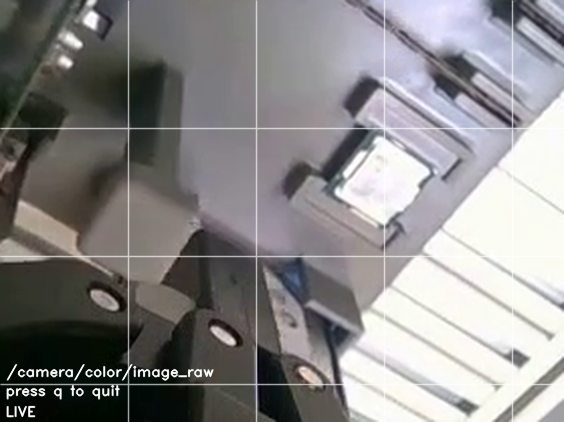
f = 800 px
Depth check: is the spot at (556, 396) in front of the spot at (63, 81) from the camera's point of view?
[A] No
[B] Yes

A

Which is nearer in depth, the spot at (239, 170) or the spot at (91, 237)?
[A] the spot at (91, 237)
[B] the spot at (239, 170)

A

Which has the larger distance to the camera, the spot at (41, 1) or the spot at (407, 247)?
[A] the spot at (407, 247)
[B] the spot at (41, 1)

A

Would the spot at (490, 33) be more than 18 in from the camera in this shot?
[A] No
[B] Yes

A

